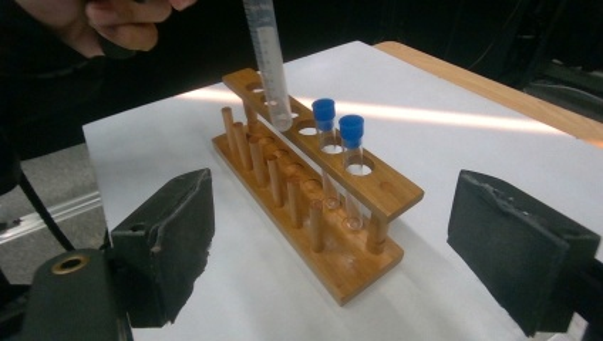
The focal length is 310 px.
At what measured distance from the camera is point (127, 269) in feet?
0.215

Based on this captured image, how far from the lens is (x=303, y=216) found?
10.97 inches

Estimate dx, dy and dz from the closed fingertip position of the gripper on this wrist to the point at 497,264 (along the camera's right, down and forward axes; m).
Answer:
(0.039, 0.017, -0.038)

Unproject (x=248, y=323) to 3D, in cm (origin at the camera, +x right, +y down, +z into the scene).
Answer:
(-3.9, 11.4, 22.8)

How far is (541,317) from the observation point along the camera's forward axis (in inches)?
2.54

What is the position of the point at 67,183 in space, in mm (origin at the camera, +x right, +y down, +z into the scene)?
(-961, 58, 1263)

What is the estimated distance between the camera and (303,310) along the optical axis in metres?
0.234

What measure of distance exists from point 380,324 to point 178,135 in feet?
1.068

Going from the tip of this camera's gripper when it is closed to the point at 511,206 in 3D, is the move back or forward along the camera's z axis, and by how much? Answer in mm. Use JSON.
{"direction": "back", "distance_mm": 43}

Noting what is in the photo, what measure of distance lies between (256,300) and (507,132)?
0.357 meters

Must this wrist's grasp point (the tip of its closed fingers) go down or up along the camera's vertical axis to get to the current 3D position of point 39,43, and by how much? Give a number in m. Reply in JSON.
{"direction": "up", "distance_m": 0.100}

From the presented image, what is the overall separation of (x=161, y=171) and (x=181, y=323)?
0.604ft

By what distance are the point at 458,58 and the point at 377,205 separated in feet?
5.089

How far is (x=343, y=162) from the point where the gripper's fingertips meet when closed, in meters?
0.113

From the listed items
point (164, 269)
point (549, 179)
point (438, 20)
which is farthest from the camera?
point (438, 20)

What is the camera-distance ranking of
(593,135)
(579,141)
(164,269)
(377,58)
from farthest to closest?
(377,58) > (593,135) > (579,141) > (164,269)

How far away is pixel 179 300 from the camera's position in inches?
3.00

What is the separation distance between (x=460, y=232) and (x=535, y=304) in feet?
0.082

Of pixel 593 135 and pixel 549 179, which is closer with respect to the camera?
pixel 549 179

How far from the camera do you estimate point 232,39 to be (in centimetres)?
110.9

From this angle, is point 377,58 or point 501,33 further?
point 501,33

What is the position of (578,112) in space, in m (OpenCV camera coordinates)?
(1.328, -0.273, 1.471)

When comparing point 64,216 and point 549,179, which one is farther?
point 64,216

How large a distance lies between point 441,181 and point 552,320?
0.919ft

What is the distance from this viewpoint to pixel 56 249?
40.66 inches

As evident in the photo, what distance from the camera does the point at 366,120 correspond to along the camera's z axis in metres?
0.417

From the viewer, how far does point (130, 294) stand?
0.067 m
